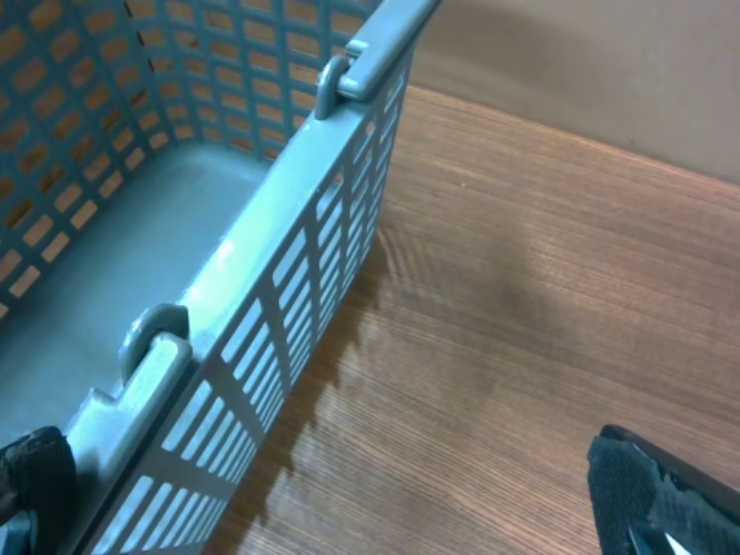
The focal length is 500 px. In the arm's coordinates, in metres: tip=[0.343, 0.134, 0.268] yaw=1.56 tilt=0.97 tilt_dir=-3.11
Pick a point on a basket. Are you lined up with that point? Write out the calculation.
Basket: at (145, 131)
Spot straight below the gripper: (358, 529)
Offset right in the picture: about -0.190 m
Offset up in the picture: about 0.326 m
Picture right, in the arm's axes = (cos(yaw), sin(yaw)) = (cos(1.56), sin(1.56)) = (0.011, 1.000)
Picture up, in the arm's axes = (-sin(yaw), cos(yaw)) = (-1.000, 0.011)
Move = offset right * picture right + offset up * picture up = -0.190 * (0.011, 1.000) + 0.326 * (-1.000, 0.011) = (-0.328, -0.186) m
New position = tip + move = (0.343, 0.134) + (-0.328, -0.186) = (0.015, -0.052) m
Length of the move = sqrt((-0.328)^2 + (-0.186)^2) = 0.377 m
Lined up (within 0.02 m)? 0.377 >= 0.02, so no
